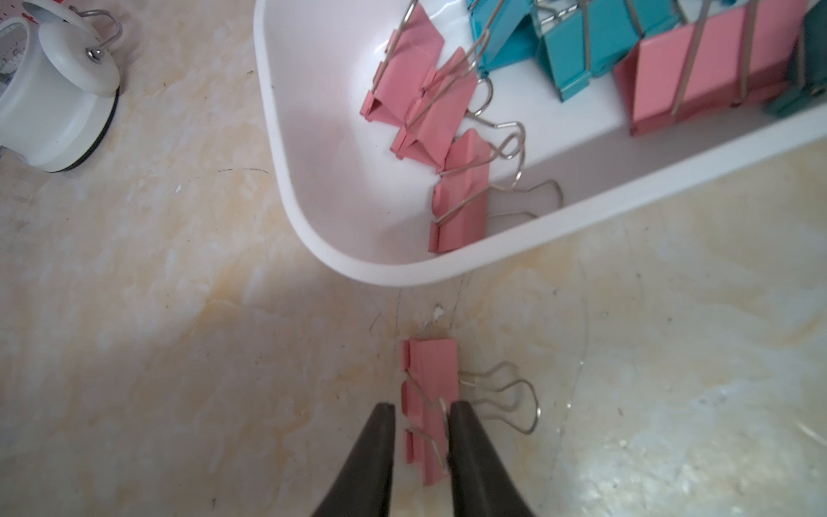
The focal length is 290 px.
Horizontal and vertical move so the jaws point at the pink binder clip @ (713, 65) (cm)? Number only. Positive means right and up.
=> +10.8, +9.8
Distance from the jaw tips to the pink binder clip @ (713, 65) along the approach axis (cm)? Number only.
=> 6.1
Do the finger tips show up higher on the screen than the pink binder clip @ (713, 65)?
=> no
